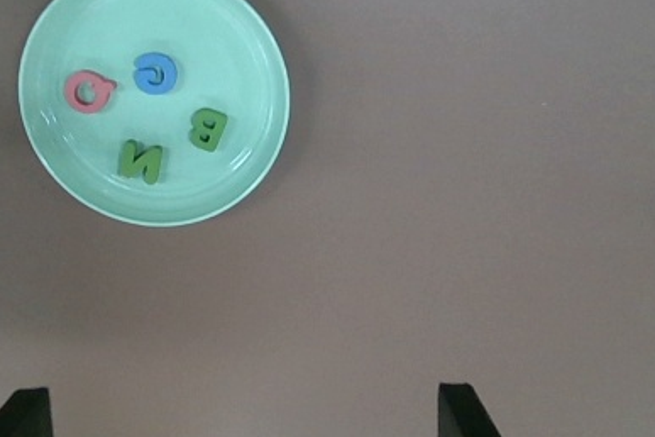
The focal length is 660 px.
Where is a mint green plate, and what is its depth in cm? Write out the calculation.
Location: (124, 12)
Opposite edges: (19, 94), (288, 94)
Span in pixels = 288 - 19 = 269 px
Real span ≈ 19.7 cm
Depth = focal length × real span / span in pixels = 660 × 19.7 / 269 = 48.3 cm
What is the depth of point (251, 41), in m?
0.485
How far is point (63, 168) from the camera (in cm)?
50.0
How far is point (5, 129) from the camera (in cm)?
50.9
